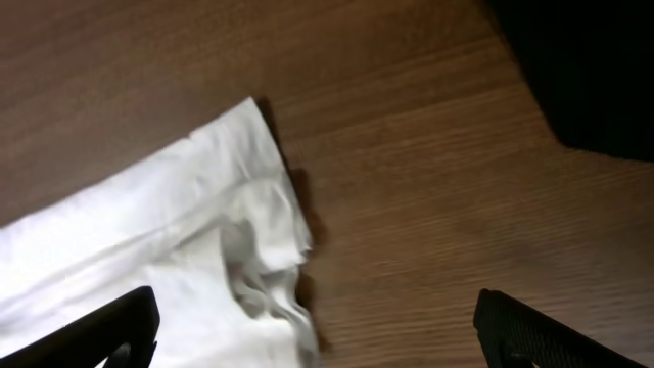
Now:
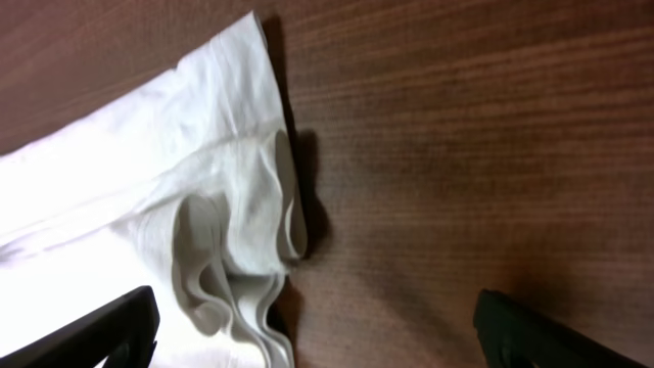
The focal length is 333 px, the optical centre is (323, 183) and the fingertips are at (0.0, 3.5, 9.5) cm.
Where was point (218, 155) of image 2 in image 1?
[238, 193]
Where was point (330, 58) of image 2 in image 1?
[307, 122]
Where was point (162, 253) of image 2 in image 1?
[215, 267]
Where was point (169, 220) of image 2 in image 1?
[215, 242]
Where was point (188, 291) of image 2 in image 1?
[234, 291]
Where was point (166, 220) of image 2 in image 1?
[212, 242]
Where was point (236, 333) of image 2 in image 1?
[273, 313]
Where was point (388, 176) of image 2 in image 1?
[355, 188]
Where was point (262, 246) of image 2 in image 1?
[285, 247]
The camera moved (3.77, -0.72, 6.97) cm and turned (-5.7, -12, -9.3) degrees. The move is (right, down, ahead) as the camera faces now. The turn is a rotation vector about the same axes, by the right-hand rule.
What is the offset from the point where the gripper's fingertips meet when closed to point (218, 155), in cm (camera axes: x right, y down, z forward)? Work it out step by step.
In image 1: (238, 193)
Lens distortion: small
With the camera's turn undone = (238, 193) rotated by (5.7, 12, 9.3) degrees = (311, 152)
Disparity in x = 311 − 218 = 93 px
Pixels from centre = 311 − 323 = -12 px
Depth = (focal length × move right − pixels from centre × move ahead) ÷ disparity = (333 × 3.77 − (-12) × 6.97) ÷ 93 = (1255.41 − (-83.64)) ÷ 93 = 1339.05 ÷ 93 = 14.4 cm
Right of the camera = (x − centre x) × depth ÷ focal length = (218 − 323) × 14.4 ÷ 333 = -4.5 cm
Down from the camera = (y − centre y) × depth ÷ focal length = (155 − 183) × 14.4 ÷ 333 = -1.2 cm
Offset = (right, down, depth) − fingertips = (-4.5, -1.2, 14.4) − (0.0, 3.5, 9.5) = (-4.5, -4.7, 4.9) cm
Would closing now pinch that exact spot? no
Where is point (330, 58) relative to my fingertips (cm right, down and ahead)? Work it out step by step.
In image 1: (307, 122)
Lens distortion: small
With the camera's turn undone = (307, 122) rotated by (5.7, 12, 9.3) degrees = (391, 90)
Disparity in x = 391 − 330 = 61 px
Pixels from centre = 391 − 323 = 68 px
Depth = (focal length × move right − pixels from centre × move ahead) ÷ disparity = (333 × 3.77 − 68 × 6.97) ÷ 61 = (1255.41 − 473.96) ÷ 61 = 781.45 ÷ 61 = 12.8 cm
Right of the camera = (x − centre x) × depth ÷ focal length = (330 − 323) × 12.8 ÷ 333 = 0.3 cm
Down from the camera = (y − centre y) × depth ÷ focal length = (58 − 183) × 12.8 ÷ 333 = -4.8 cm
Offset = (right, down, depth) − fingertips = (0.3, -4.8, 12.8) − (0.0, 3.5, 9.5) = (0.3, -8.3, 3.3) cm
Would closing now pinch that exact spot? no
